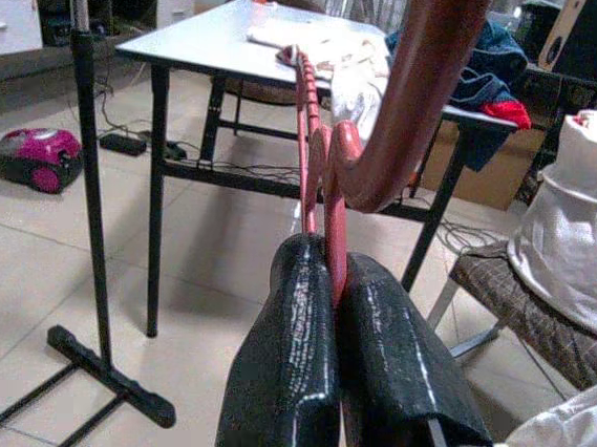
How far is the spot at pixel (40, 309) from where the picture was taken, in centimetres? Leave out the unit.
102.6
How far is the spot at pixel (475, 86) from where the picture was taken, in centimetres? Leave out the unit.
75.7
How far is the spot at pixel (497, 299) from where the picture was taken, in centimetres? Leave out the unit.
84.0
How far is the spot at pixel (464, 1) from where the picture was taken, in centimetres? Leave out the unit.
6.2
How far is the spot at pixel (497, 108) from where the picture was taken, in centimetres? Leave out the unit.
77.8
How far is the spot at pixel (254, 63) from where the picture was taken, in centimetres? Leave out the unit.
78.3
